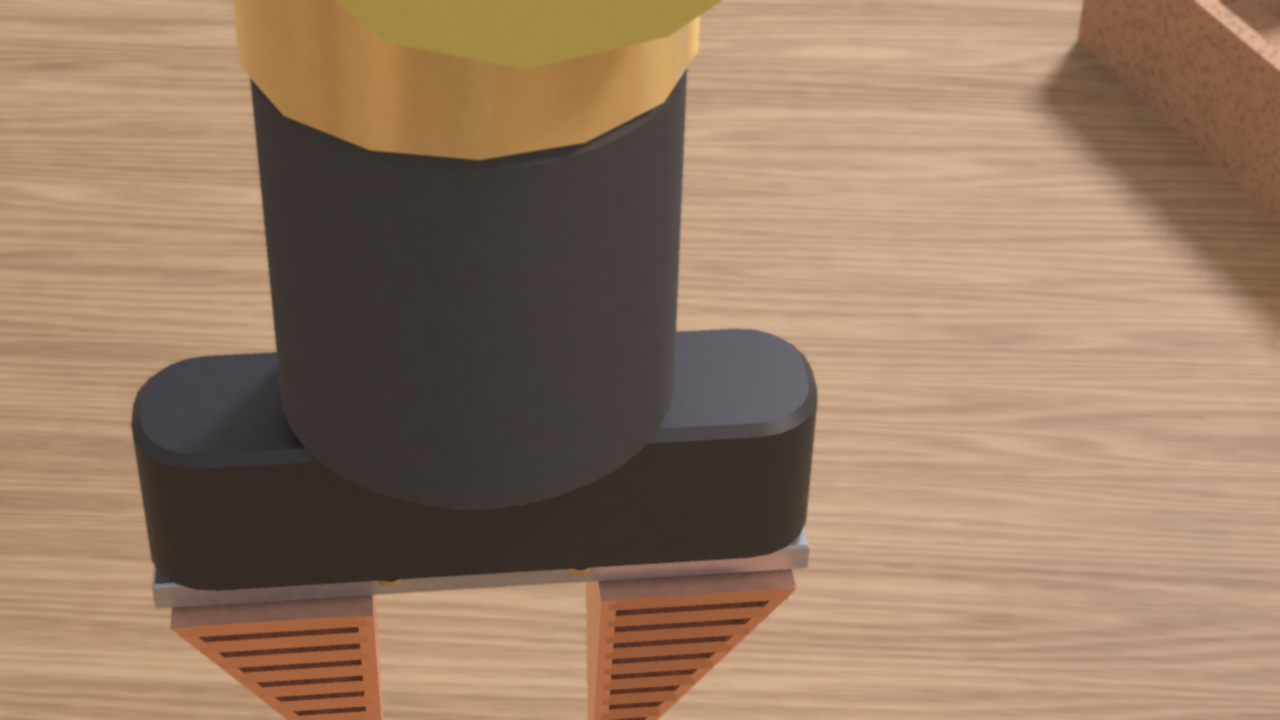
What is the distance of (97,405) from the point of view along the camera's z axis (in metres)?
1.023

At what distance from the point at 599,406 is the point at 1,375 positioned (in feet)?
2.387

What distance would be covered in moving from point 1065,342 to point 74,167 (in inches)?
19.64

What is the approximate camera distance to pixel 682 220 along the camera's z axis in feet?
3.681

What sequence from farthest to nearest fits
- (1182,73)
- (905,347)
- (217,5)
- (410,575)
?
(217,5) → (1182,73) → (905,347) → (410,575)

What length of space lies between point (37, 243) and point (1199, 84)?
57.9cm

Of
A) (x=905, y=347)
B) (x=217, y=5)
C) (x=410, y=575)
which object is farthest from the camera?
(x=217, y=5)

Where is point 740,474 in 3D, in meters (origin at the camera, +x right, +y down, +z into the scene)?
(0.017, 0.020, 0.399)

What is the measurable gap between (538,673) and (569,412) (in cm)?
55.4

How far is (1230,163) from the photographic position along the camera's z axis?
114.4 cm

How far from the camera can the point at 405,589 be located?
1.352ft

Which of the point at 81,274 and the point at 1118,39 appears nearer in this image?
the point at 81,274

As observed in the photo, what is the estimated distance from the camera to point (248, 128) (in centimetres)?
118.0

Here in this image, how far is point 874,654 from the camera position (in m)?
0.912

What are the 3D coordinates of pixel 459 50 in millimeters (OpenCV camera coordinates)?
(-23, -40, 297)

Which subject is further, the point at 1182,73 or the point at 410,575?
the point at 1182,73

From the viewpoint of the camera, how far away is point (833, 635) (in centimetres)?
92.0

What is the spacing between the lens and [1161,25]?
116.4 cm

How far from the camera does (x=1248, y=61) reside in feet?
3.629

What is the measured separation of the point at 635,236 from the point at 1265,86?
0.813 metres

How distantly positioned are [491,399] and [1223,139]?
85.5cm

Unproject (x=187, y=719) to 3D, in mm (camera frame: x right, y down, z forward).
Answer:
(-175, 139, 888)
